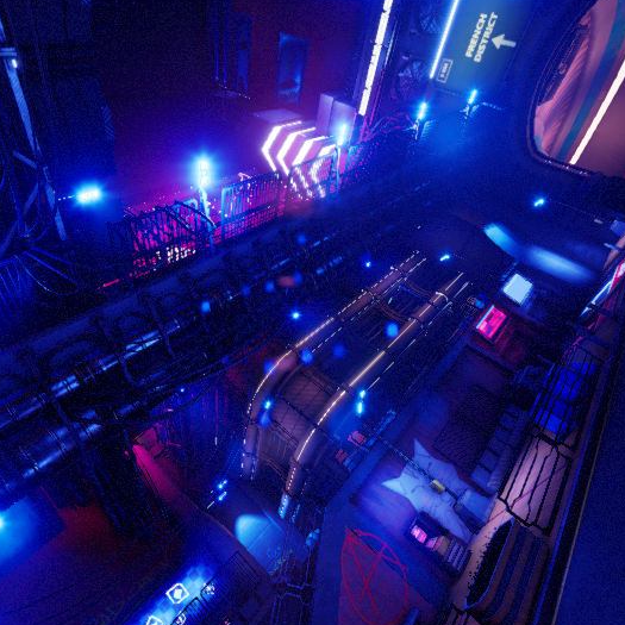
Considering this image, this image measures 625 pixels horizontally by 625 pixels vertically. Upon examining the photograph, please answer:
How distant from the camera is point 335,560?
42.7 feet

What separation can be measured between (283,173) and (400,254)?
17474 millimetres

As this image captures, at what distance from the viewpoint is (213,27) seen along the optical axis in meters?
56.3

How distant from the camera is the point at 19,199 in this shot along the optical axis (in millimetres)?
7581

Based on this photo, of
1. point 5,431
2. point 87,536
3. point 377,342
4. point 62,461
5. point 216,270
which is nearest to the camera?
point 5,431

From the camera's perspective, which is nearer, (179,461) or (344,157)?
(179,461)

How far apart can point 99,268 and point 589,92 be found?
63.3 m

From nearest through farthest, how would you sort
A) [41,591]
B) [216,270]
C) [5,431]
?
[5,431] → [216,270] → [41,591]

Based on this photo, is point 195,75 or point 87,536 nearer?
point 87,536

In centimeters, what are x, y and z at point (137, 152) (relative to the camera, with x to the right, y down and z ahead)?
(-2951, -2676, 6225)

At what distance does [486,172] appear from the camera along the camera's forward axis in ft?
104

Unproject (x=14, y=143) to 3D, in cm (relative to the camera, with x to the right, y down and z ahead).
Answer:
(-723, -410, 878)

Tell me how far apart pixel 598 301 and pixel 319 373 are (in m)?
17.1

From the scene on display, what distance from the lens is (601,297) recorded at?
23.3 meters

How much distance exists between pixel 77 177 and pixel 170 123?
172 ft

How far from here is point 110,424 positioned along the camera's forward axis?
33.5 feet

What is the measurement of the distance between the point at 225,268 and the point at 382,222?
434 inches

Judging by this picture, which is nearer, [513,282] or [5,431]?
[5,431]

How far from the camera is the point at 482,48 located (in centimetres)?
3009

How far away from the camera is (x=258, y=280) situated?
1481cm

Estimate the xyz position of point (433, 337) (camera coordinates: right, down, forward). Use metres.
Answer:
(9.67, 2.03, 31.51)

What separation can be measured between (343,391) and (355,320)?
746cm

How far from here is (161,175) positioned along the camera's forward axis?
73.3 meters
